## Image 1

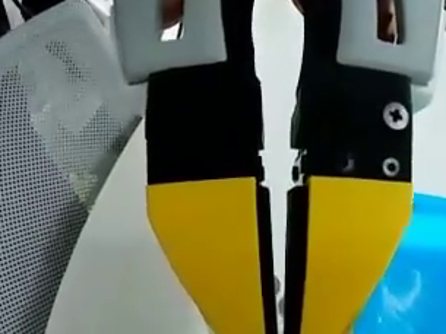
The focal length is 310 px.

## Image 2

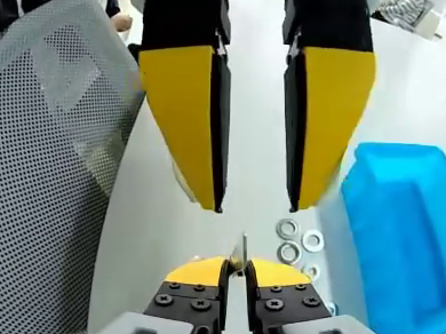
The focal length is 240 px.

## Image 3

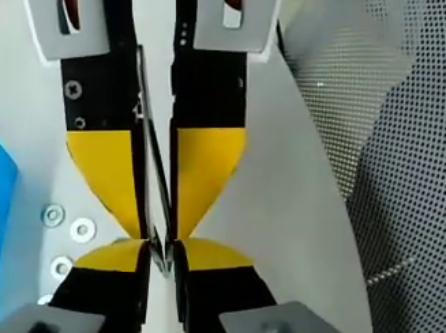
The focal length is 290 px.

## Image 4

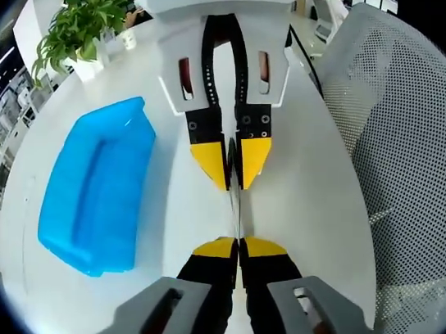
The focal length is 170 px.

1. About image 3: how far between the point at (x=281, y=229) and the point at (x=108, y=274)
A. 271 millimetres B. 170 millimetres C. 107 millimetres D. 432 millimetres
C
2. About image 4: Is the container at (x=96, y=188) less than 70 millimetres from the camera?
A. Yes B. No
B
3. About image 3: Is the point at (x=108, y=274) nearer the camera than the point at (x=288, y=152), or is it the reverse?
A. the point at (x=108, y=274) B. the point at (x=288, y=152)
A
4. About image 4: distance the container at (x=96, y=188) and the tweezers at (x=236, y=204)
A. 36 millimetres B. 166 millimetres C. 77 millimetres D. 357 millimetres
B
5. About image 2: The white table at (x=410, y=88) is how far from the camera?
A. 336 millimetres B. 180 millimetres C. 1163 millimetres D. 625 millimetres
A
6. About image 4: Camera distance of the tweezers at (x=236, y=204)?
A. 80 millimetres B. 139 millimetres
B
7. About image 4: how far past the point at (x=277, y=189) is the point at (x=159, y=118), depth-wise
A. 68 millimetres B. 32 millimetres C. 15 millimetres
A
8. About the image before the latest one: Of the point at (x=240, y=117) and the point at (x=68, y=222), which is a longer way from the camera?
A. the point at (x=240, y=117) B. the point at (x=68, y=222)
B
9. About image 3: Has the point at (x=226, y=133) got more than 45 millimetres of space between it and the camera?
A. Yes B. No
A
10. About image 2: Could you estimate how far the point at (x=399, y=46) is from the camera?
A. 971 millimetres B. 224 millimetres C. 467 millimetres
C
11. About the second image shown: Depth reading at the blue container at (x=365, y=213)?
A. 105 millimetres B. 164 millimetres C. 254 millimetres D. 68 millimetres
B
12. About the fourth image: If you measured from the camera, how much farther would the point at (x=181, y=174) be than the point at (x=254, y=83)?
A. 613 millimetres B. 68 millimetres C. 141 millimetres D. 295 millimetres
B
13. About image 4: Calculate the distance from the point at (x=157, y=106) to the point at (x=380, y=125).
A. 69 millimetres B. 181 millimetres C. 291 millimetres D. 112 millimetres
C
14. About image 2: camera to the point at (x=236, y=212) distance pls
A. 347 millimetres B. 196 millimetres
B
